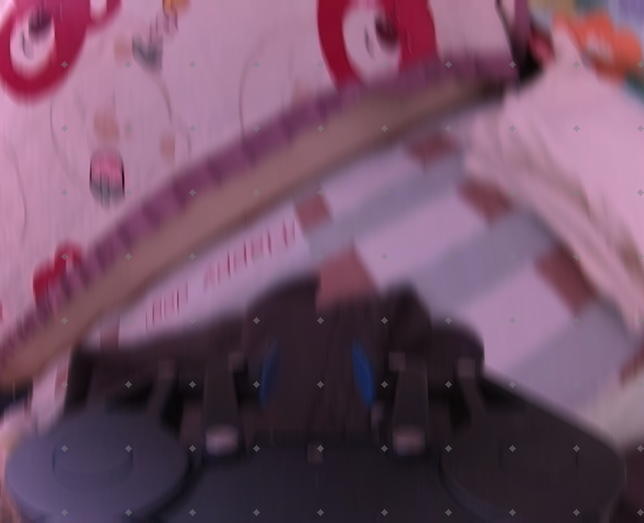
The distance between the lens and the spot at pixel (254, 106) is 36.6 cm.
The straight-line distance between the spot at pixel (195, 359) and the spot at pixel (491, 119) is 42.8 cm.
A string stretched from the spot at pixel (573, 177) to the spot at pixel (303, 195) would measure 35.3 cm.
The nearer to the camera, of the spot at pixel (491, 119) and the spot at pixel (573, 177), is the spot at pixel (573, 177).
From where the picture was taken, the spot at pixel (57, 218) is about 35.4 cm away.
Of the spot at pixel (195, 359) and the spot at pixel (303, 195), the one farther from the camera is the spot at pixel (303, 195).
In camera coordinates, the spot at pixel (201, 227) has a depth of 45.9 cm.
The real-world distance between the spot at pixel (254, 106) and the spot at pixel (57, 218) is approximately 34.2 cm.
